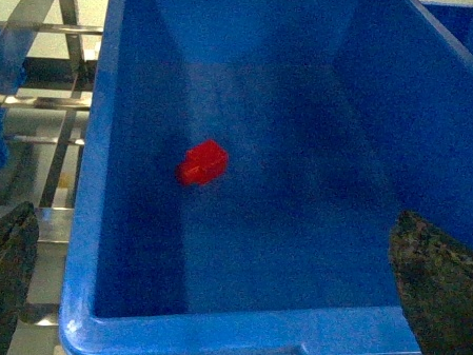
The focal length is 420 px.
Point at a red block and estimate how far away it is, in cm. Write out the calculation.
Position in the image: (203, 160)
Edge pixels: (175, 177), (226, 152)
Span in pixels = √((226 - 175)² + (177 - 152)²) = 57 px
True span ≈ 6.4 cm
Depth = focal length × true span / span in pixels = 420 × 6.4 / 57 = 47.2 cm
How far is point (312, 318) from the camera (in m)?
0.208
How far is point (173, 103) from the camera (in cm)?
58.5
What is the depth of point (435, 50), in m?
0.433
